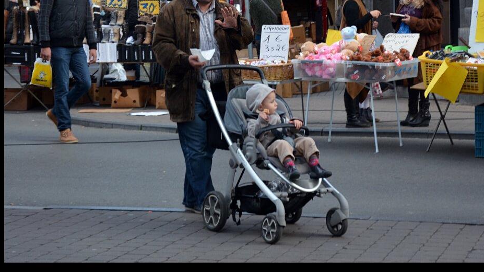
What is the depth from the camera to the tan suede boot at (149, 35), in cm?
1563.3
